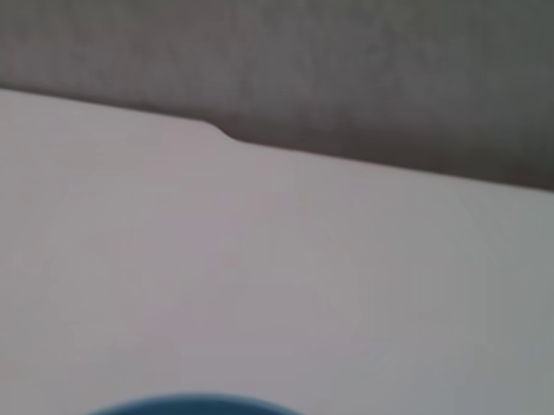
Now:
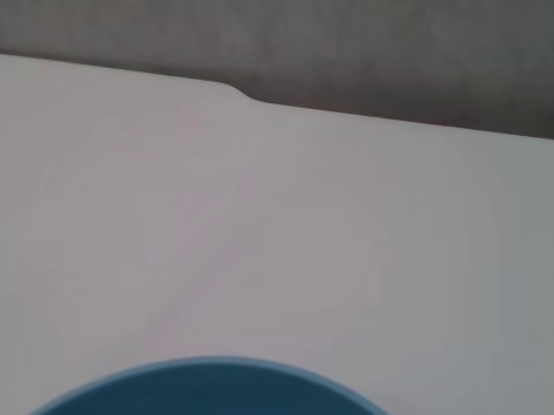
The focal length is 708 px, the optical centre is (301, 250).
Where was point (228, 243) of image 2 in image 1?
[204, 285]
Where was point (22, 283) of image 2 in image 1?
[2, 322]
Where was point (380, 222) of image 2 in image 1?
[352, 266]
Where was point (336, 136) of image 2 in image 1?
[312, 179]
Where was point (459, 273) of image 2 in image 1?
[425, 320]
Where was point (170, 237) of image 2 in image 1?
[148, 278]
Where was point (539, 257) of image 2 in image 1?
[501, 305]
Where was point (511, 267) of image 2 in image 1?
[474, 315]
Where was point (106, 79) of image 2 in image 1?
[91, 115]
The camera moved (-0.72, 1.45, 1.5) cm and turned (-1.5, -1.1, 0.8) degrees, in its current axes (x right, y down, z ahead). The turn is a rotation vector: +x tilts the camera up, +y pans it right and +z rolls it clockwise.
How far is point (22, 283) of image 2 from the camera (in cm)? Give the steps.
In image 1: (2, 322)
Lens distortion: small
Without the rotation = (2, 322) rotated by (1.5, 1.1, -0.8) degrees = (19, 307)
Disparity in y = 307 − 283 = 24 px
Pixels from centre = 307 − 250 = 57 px
Depth = (focal length × move down − pixels from centre × move ahead) ÷ disparity = (708 × 1.45 − 57 × 1.5) ÷ 24 = (1026.6 − 85.5) ÷ 24 = 941.1 ÷ 24 = 39.2 cm
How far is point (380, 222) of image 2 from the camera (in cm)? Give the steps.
In image 1: (352, 266)
Lens distortion: small
Without the rotation = (352, 266) rotated by (1.5, 1.1, -0.8) degrees = (366, 247)
Disparity in y = 247 − 222 = 25 px
Pixels from centre = 247 − 250 = -3 px
Depth = (focal length × move down − pixels from centre × move ahead) ÷ disparity = (708 × 1.45 − (-3) × 1.5) ÷ 25 = (1026.6 − (-4.5)) ÷ 25 = 1031.1 ÷ 25 = 41.2 cm
